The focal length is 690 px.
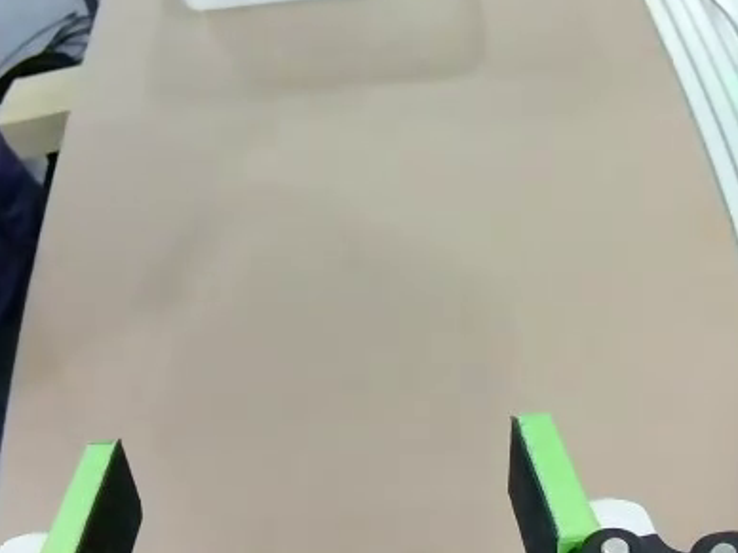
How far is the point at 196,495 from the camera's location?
18.23 inches

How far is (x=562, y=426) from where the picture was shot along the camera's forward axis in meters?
0.47

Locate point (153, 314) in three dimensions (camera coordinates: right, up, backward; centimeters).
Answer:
(-17.1, -3.1, -53.2)

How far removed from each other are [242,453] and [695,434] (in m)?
0.32

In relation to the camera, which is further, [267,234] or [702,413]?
[267,234]

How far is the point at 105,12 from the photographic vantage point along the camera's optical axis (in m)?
0.71

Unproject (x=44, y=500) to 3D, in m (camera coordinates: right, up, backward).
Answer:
(-0.243, -0.173, -0.466)

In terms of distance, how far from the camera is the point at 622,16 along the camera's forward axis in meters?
0.64

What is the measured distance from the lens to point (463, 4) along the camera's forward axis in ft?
2.17

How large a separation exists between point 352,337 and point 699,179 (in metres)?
0.32

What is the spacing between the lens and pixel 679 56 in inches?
30.76

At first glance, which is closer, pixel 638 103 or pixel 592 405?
pixel 592 405

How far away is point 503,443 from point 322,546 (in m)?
0.14

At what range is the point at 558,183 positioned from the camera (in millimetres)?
555

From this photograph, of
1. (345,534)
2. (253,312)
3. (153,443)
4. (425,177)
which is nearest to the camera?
(345,534)

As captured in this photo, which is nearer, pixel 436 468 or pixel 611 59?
pixel 436 468

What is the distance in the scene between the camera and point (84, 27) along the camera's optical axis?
2.04 meters

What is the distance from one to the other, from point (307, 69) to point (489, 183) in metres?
0.21

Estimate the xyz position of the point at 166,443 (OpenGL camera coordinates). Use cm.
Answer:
(-14.7, -12.4, -48.2)

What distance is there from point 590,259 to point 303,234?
0.23 metres

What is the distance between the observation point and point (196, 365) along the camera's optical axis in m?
0.51

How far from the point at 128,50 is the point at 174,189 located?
205 mm

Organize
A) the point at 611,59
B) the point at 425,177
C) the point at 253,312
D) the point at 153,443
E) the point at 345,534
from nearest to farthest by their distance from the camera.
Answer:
1. the point at 345,534
2. the point at 153,443
3. the point at 253,312
4. the point at 425,177
5. the point at 611,59
